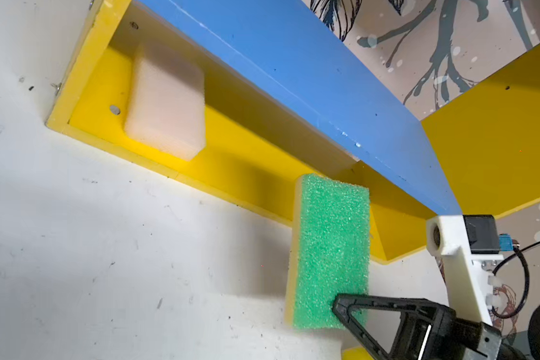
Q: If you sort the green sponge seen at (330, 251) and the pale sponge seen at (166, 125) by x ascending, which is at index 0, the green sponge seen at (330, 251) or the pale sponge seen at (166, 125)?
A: the pale sponge
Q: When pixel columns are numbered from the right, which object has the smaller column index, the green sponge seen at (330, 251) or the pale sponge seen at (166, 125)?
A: the green sponge
